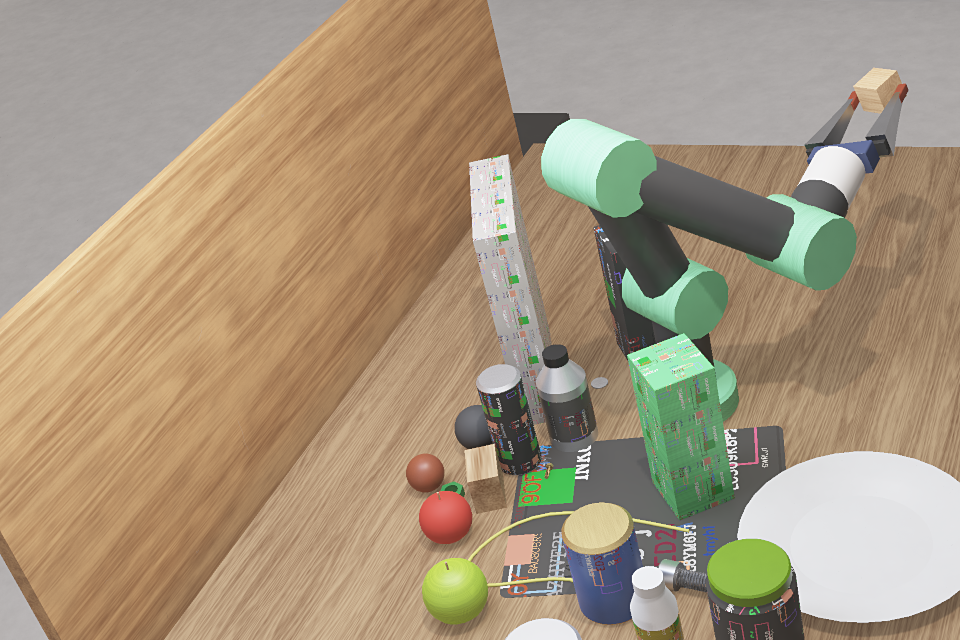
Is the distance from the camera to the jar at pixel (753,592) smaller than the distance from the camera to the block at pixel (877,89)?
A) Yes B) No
A

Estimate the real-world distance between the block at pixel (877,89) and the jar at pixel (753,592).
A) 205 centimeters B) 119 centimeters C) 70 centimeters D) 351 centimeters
C

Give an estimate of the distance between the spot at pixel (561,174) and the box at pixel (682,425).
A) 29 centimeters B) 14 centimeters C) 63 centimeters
A

